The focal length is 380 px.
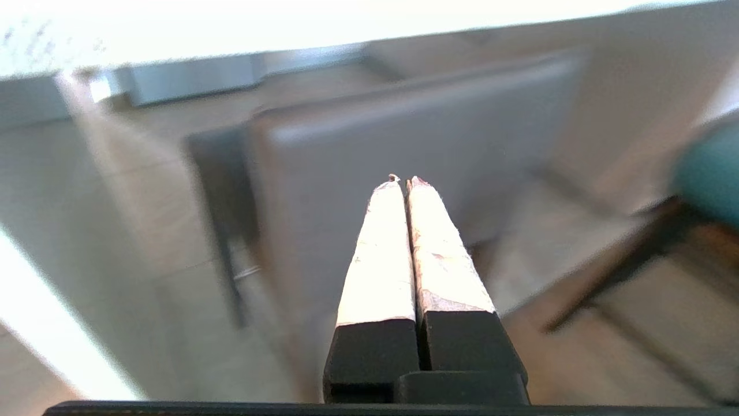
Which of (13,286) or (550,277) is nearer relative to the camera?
(13,286)

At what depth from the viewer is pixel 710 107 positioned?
43.15 inches

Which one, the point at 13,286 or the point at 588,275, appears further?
the point at 588,275

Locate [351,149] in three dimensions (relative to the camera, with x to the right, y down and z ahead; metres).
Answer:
(-0.017, -0.050, 0.300)

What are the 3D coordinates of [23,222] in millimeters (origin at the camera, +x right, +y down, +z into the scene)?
(-270, 8, 285)

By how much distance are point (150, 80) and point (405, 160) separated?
1941mm

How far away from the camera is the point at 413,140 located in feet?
1.096

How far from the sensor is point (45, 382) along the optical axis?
89.2cm

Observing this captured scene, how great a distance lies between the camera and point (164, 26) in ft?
0.787

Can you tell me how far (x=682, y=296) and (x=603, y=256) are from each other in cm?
25.0

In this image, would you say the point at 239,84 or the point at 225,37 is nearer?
the point at 225,37

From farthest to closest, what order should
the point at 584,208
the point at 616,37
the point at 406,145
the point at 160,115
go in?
1. the point at 160,115
2. the point at 584,208
3. the point at 616,37
4. the point at 406,145

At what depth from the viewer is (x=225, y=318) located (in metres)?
1.051

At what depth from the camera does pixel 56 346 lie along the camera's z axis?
342 millimetres

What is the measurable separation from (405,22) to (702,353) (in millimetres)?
1306

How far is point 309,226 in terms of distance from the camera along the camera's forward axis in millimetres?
327

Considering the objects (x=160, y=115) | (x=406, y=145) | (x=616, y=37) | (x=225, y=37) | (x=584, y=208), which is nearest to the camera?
(x=225, y=37)

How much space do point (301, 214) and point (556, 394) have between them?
0.951 metres

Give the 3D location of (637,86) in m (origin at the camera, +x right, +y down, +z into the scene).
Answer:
(0.872, -0.412, 1.232)

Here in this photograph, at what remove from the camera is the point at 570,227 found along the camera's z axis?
143.6 cm

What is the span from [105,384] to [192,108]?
1757 millimetres

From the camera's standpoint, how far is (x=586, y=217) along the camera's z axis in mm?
1484

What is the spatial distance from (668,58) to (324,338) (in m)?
1.329
